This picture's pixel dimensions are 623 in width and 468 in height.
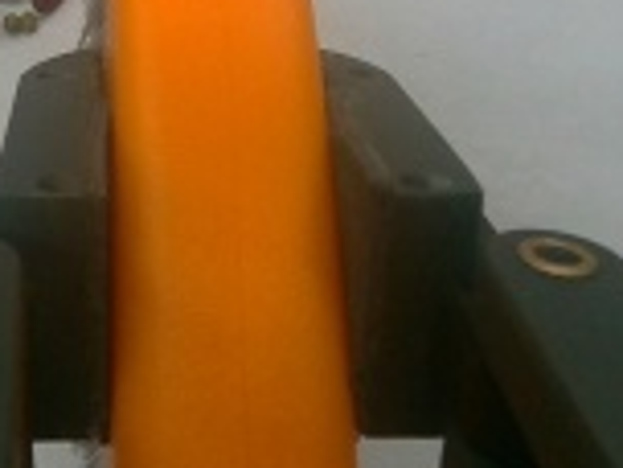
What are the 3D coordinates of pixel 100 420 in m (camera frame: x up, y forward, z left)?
(-0.016, 0.078, 0.019)

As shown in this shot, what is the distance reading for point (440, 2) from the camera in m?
0.217

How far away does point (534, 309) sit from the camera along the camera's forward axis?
7.1cm

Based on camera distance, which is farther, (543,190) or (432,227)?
(543,190)

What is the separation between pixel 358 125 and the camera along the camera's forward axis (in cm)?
8.7

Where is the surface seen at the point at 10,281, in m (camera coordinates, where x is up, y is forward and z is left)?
(-0.004, 0.067, 0.023)

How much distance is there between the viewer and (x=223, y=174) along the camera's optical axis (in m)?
0.080

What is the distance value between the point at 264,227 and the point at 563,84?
0.140 m

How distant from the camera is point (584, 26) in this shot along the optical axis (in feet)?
0.695

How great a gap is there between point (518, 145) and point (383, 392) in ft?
0.405

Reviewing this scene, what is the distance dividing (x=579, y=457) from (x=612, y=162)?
0.470 feet

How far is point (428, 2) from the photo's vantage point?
0.217 m

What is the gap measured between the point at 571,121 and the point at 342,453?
13.7 cm

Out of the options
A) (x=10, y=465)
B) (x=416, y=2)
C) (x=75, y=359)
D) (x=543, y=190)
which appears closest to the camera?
(x=10, y=465)

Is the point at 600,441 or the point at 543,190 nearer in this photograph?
the point at 600,441

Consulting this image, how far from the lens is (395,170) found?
0.080 meters

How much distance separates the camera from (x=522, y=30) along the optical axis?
0.696 ft

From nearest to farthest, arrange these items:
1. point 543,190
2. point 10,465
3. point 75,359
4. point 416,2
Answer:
point 10,465, point 75,359, point 543,190, point 416,2

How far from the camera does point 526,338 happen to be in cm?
6.9

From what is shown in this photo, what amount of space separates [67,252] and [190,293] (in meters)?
0.012

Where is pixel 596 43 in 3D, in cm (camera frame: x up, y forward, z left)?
(4.3, 21.0, -6.2)

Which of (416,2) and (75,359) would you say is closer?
(75,359)

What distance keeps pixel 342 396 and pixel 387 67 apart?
137 mm
